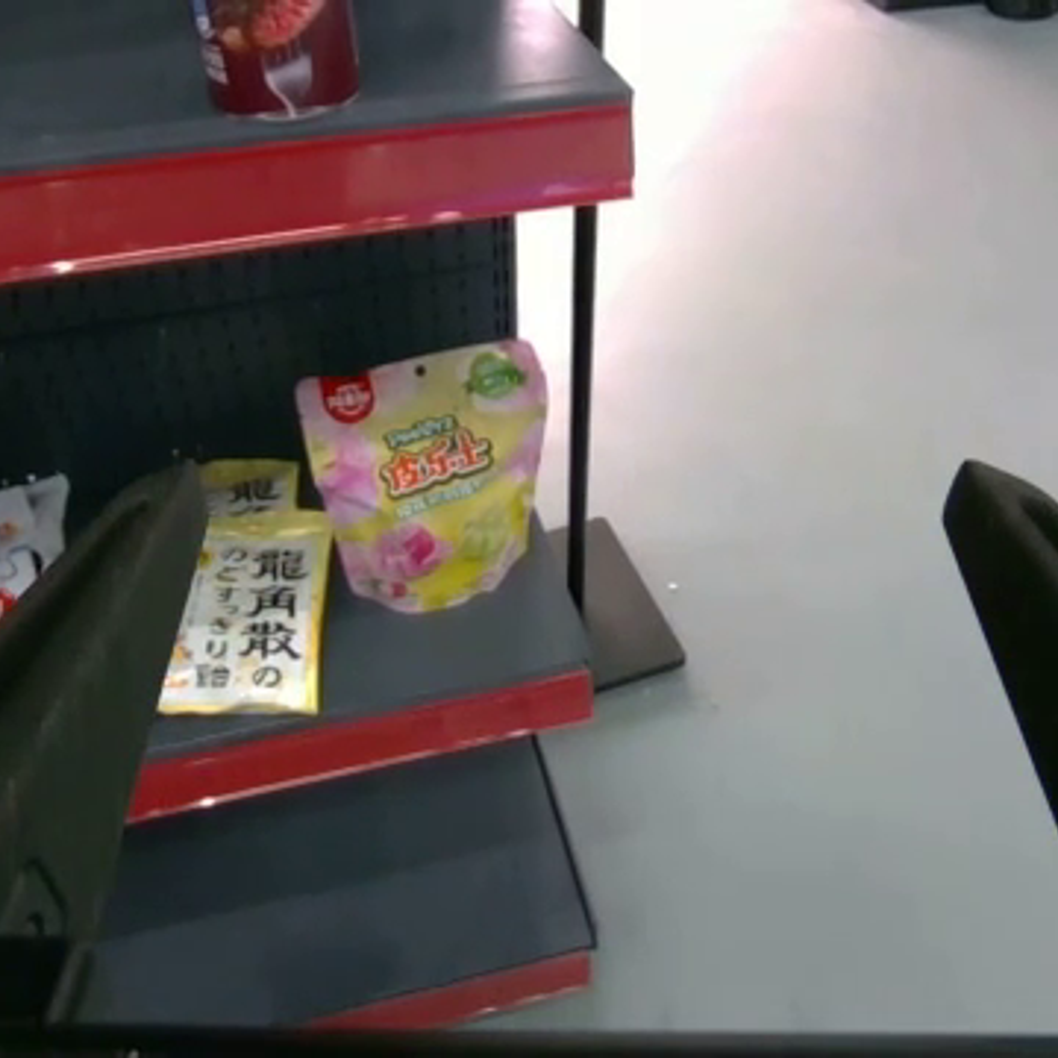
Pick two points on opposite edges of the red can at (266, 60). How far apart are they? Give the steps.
Actual size ≈ 6.4 cm
Opposite edges: (204, 60), (357, 60)
Apparent size = 357 − 204 = 153 px
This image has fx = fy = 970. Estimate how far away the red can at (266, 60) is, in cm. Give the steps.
Depth = focal length × actual size / apparent size = 970 × 6.4 / 153 = 40.6 cm
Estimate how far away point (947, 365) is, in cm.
195.5
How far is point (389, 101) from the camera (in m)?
0.429
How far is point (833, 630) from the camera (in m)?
1.454
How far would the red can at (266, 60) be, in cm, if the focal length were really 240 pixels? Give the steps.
Depth = focal length × actual size / apparent size = 240 × 6.4 / 153 = 10.0 cm
